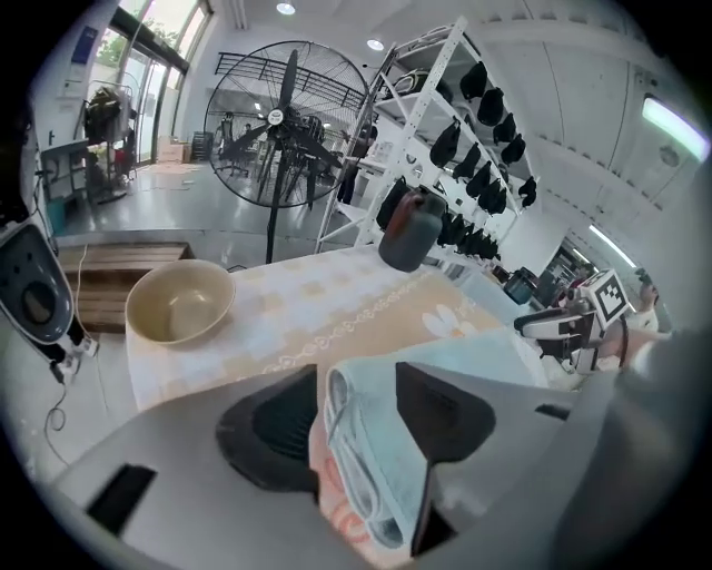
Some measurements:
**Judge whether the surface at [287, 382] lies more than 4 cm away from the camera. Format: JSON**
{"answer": true}

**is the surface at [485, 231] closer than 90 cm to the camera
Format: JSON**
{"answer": false}

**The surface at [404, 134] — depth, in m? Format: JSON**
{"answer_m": 0.59}

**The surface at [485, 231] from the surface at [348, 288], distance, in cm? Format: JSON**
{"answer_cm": 177}

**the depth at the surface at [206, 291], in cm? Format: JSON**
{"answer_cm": 16}

